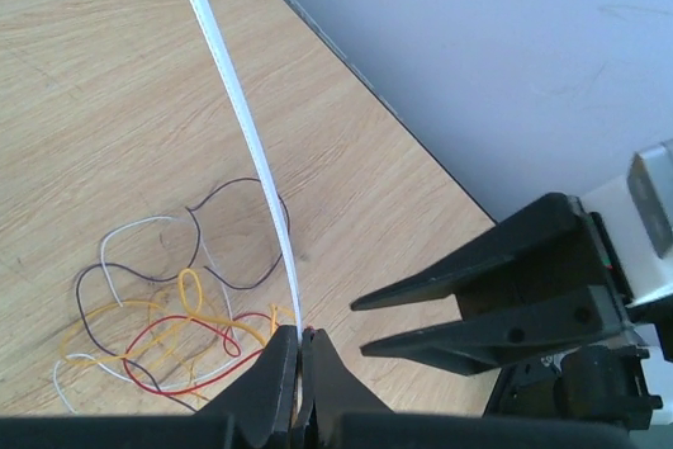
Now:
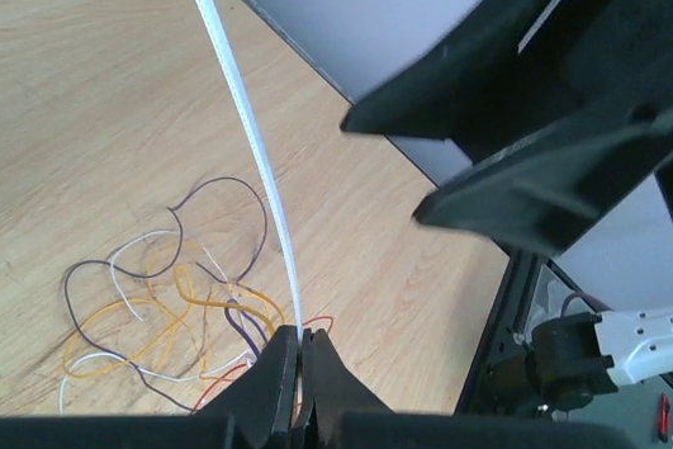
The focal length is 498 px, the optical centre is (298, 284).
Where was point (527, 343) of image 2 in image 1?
[556, 366]
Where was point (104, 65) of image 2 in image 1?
[129, 54]
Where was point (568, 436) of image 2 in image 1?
on the gripper
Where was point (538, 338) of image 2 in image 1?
[570, 366]
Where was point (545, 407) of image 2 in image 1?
hidden
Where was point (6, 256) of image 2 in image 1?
[18, 253]
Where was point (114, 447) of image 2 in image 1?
on the gripper
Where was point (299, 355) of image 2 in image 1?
on the gripper
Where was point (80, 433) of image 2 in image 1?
on the gripper
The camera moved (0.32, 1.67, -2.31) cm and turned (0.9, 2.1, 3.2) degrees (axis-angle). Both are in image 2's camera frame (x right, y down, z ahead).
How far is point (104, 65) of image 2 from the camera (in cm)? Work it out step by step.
Match in image 1: (129, 54)
Lens distortion: small
With the camera's turn undone = (129, 54) rotated by (-0.9, -2.1, -3.2) degrees = (97, 71)
Disparity in x = 97 - 104 = -7 px, too small to triangulate
Depth ≈ 54.2 cm
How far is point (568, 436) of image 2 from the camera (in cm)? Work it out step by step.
Match in image 1: it moves with the camera, so can't triangulate
Depth ≈ 3.3 cm
